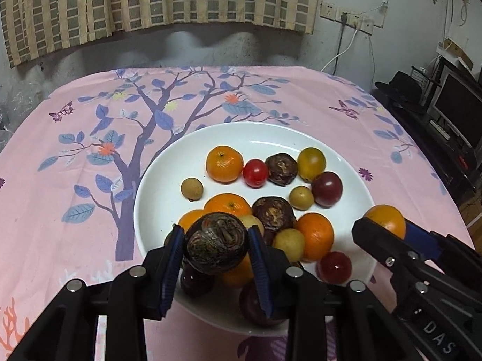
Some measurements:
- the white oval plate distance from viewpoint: 0.217 meters.
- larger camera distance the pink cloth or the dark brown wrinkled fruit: The pink cloth.
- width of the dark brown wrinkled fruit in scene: 0.037 meters.
